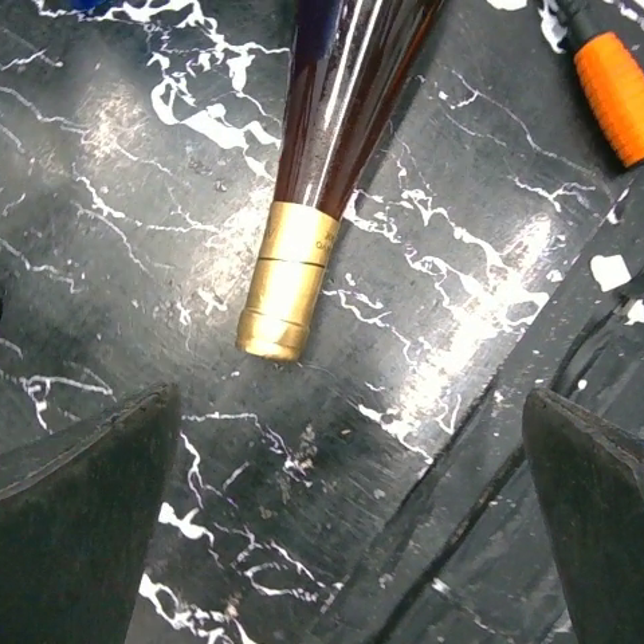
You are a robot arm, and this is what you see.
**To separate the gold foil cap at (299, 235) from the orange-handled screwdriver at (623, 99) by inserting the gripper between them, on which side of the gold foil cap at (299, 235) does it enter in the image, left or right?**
right

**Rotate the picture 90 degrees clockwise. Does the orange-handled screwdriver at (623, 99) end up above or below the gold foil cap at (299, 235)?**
below

